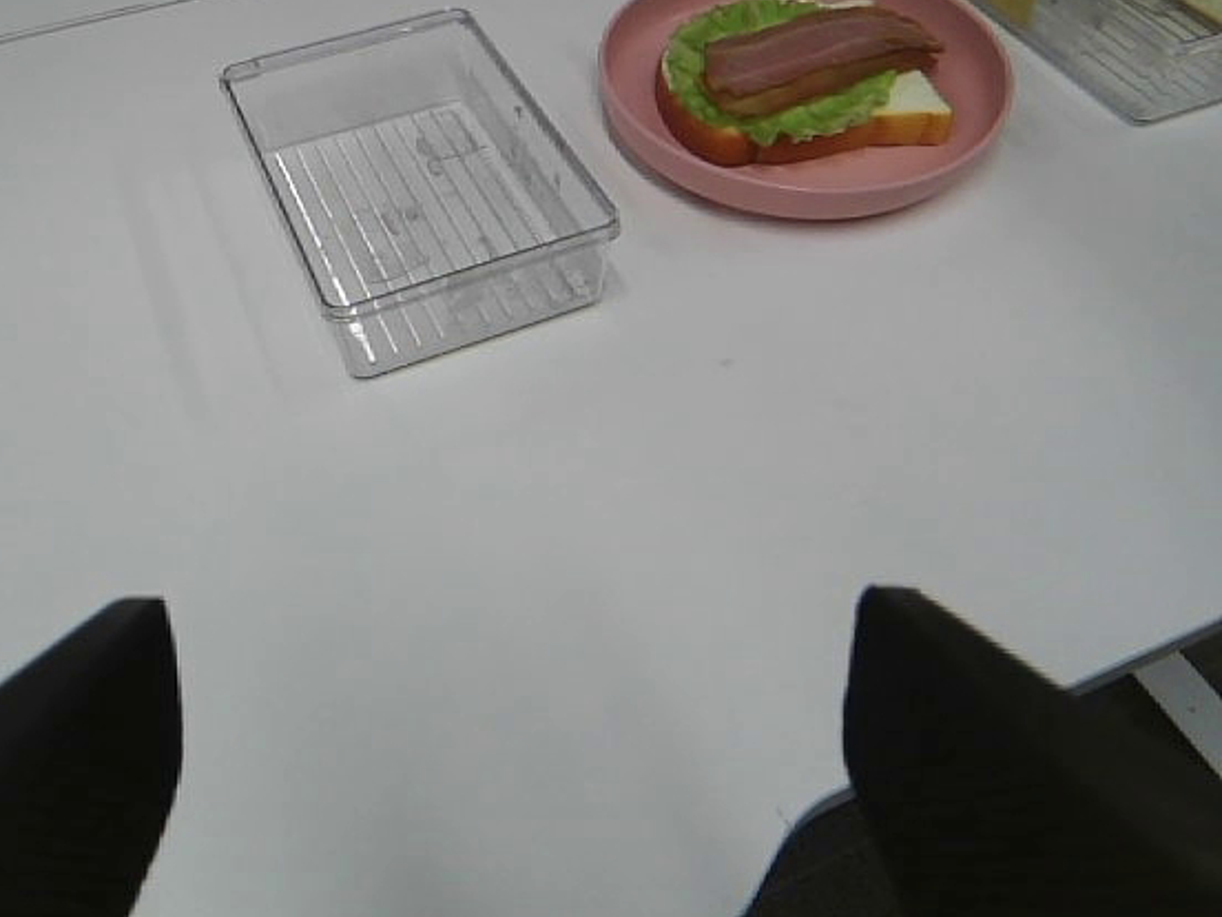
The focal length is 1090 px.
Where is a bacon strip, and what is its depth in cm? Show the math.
Pixel: (782, 65)
Endpoints: (706, 87), (922, 27)
Size in the image = sqrt((922 - 706)^2 + (87 - 27)^2) = 224 px
True size ≈ 12.2 cm
Depth = focal length * true size / size in the image = 1090 * 12.2 / 224 = 59.4 cm
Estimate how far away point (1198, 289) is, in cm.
49.6
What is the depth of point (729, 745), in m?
0.363
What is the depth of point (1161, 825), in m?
0.074
